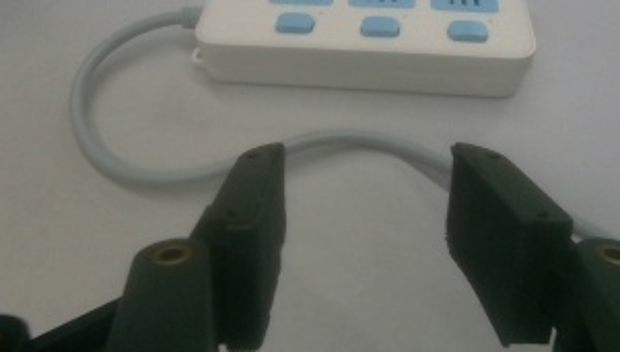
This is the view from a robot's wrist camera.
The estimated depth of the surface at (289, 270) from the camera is 18.2 cm.
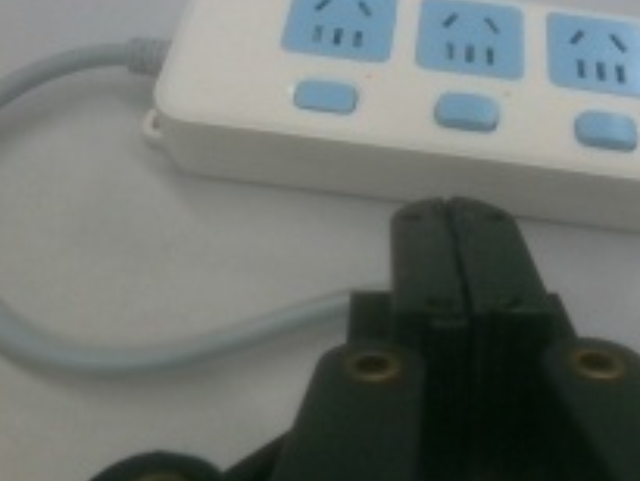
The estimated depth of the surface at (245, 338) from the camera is 18.5 cm.
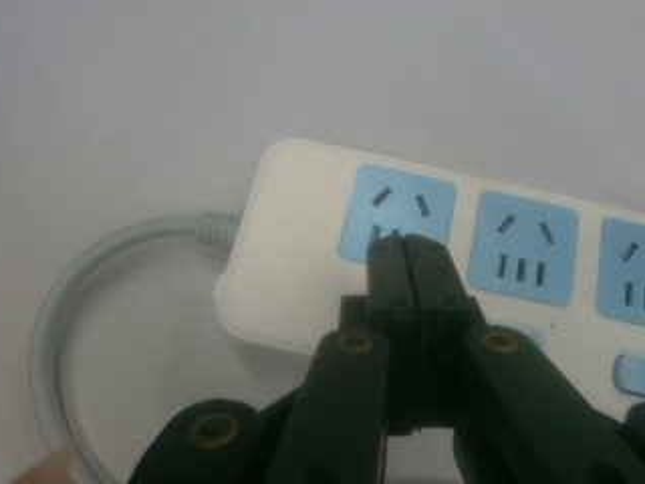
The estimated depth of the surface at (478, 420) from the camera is 6.5 cm.
